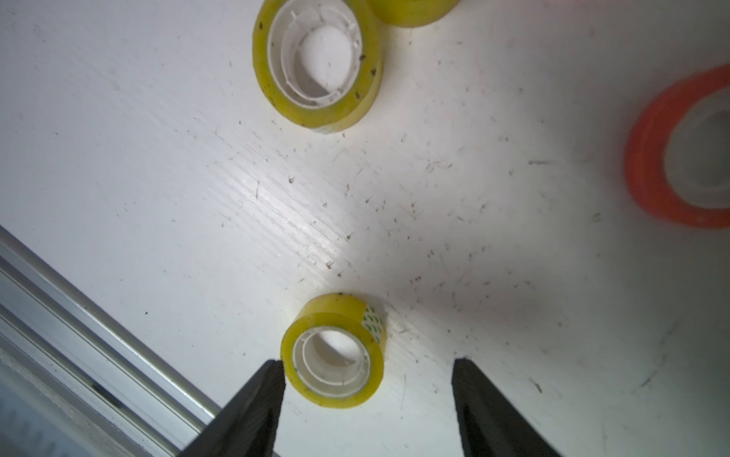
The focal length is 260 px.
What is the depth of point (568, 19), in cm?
9.6
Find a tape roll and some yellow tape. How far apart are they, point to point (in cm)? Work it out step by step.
Tape roll: pixel (333, 341), depth ≈ 13.5 cm
Yellow tape: pixel (330, 118), depth ≈ 9.7 cm
Gap across the image ≈ 9.5 cm
Depth gap = 13.5 − 9.7 = 3.8 cm
Straight-line distance = √(gap across the image² + depth gap²) = √(9.5² + 3.8²) = 10.2 cm
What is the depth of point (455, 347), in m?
0.127
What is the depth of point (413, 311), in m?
0.127
